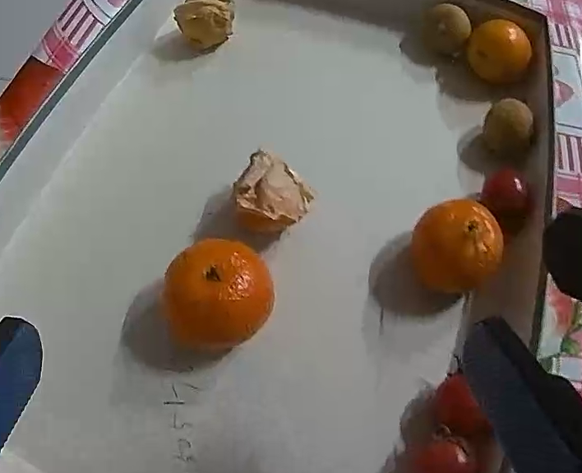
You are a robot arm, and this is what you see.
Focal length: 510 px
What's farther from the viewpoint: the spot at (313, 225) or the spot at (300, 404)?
spot at (313, 225)

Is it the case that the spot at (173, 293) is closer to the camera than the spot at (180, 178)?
yes

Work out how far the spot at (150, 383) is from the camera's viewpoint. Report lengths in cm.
17.2

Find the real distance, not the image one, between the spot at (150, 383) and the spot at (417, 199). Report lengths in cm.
13.1

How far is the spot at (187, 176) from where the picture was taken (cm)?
21.3

